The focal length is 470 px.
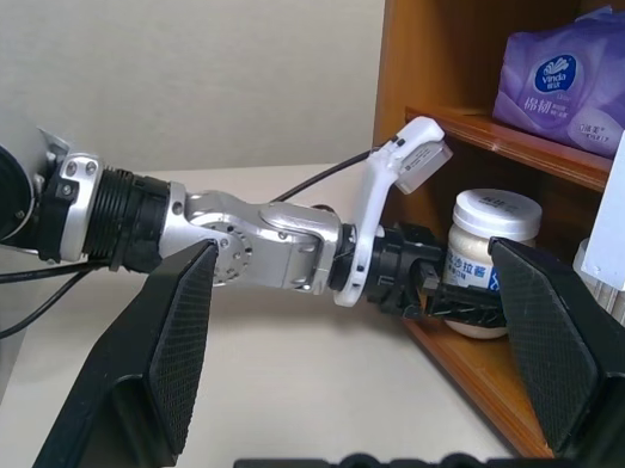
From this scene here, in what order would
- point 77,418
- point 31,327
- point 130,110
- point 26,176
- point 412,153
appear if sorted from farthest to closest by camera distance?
1. point 130,110
2. point 31,327
3. point 412,153
4. point 26,176
5. point 77,418

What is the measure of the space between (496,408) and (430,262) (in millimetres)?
94

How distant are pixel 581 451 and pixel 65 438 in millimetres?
76

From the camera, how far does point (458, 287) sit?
29.2cm

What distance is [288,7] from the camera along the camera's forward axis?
792 mm

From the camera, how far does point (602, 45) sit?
0.722 feet

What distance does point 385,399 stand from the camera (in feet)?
0.968

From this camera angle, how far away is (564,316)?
0.077m

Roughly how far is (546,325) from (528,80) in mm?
221

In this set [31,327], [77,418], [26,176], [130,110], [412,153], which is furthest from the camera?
[130,110]

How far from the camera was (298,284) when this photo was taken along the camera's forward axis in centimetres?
29.8

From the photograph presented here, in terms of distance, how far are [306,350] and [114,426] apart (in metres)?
0.273

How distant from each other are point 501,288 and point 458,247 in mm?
193

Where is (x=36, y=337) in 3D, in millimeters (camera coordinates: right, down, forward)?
(-197, 74, 336)

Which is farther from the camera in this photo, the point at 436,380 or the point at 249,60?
the point at 249,60

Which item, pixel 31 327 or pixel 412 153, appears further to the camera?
pixel 31 327

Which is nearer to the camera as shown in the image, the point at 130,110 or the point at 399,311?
the point at 399,311

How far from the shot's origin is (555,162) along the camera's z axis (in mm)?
216

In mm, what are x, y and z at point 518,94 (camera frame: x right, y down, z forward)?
(119, -81, 269)

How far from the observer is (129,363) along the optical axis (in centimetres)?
6.9

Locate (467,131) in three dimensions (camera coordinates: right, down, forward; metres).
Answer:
(0.090, -0.059, 0.271)

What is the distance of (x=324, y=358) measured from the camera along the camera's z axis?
1.071ft

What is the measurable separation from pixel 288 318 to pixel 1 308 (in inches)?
30.53
